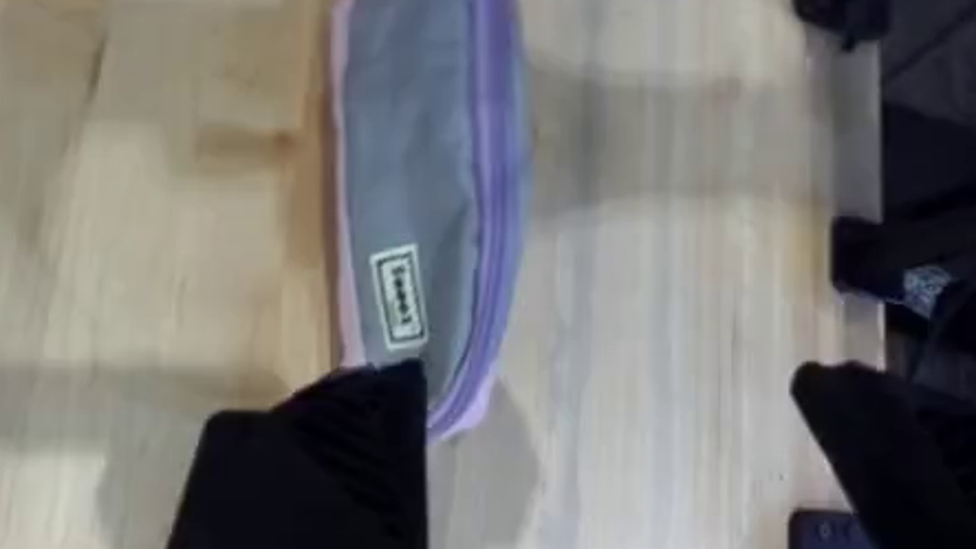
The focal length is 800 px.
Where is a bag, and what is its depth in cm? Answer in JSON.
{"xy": [428, 47], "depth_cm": 30.7}
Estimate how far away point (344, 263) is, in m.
0.334
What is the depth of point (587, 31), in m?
0.440
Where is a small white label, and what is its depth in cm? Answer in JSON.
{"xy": [395, 261], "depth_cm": 31.4}
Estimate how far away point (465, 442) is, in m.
0.380
